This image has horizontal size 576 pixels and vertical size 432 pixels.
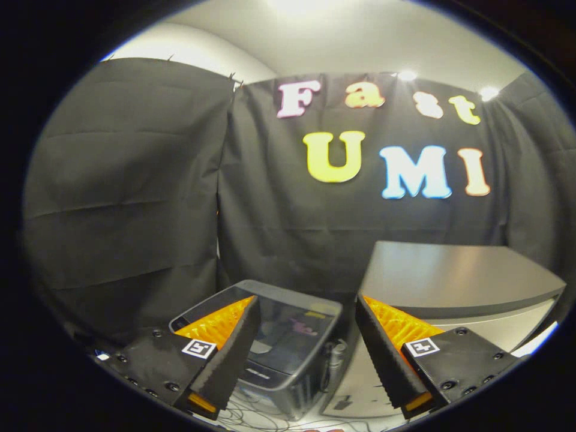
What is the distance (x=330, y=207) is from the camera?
986 millimetres

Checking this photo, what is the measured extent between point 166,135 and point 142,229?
1.592 feet

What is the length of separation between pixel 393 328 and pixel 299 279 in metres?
1.00

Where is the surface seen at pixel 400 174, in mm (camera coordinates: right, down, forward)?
(551, -243, 844)

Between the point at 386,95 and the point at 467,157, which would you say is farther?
the point at 386,95

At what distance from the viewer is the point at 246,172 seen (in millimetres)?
1009

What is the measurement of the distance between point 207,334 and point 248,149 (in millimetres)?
1055

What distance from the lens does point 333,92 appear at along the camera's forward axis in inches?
36.68

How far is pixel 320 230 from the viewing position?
100.0 centimetres

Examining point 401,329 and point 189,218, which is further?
point 189,218

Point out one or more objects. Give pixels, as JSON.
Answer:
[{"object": "grey table", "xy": [456, 279]}, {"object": "washing machine", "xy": [273, 351]}]

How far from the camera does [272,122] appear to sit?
1.01 metres

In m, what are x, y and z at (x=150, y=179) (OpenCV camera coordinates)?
(-0.606, -0.186, 0.689)

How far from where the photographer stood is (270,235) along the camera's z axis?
3.417 ft

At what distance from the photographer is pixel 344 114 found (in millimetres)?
941

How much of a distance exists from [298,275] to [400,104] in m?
1.28

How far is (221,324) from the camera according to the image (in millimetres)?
97

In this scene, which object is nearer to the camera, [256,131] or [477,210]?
[477,210]
